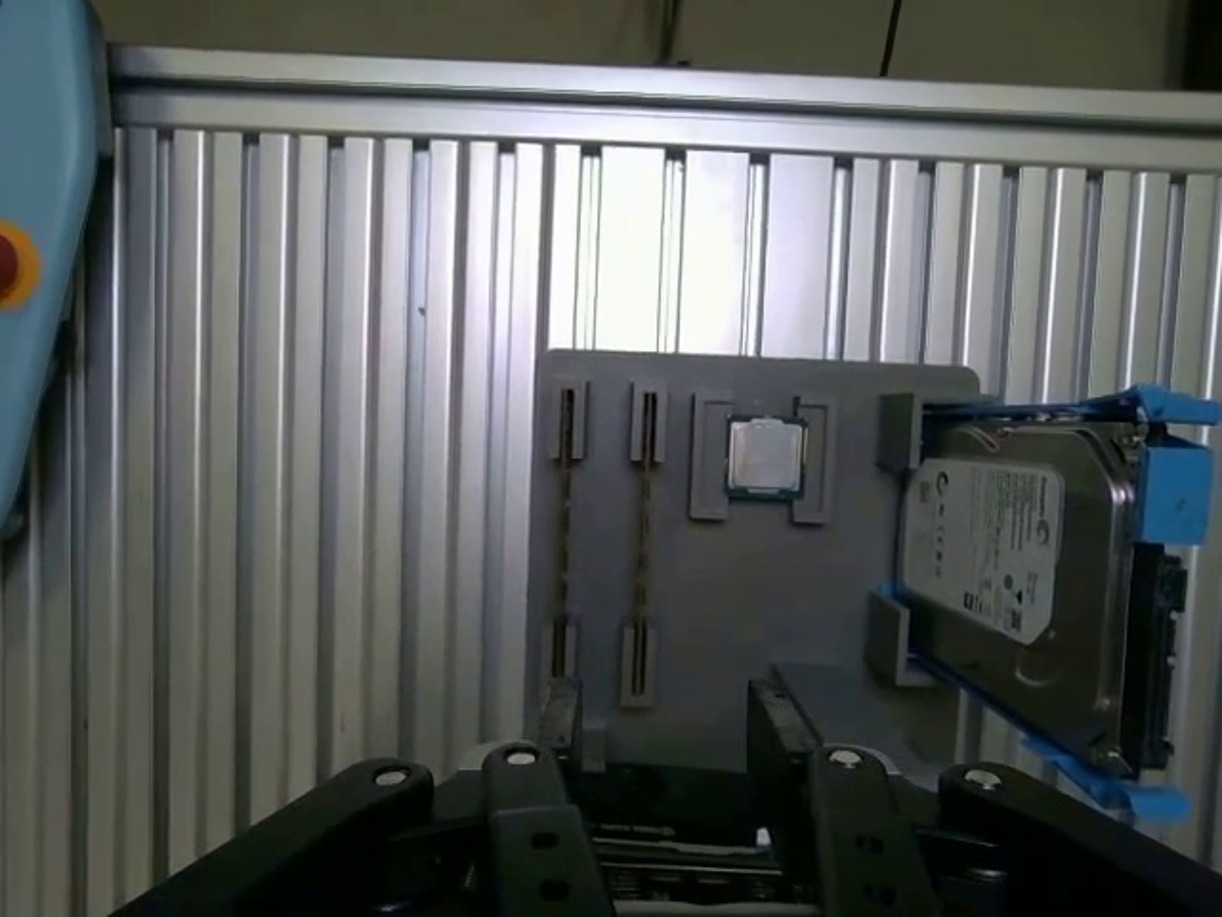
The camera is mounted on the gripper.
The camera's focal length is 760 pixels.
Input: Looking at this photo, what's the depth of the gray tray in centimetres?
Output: 35.4 cm
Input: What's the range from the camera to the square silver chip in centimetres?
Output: 33.8 cm
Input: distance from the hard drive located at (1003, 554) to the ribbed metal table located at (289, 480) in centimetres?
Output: 30.6 cm
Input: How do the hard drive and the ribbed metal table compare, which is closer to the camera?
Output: the hard drive
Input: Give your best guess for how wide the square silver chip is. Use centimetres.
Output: 3.2 cm
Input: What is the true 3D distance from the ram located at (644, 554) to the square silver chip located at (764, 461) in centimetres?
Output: 7.0 cm
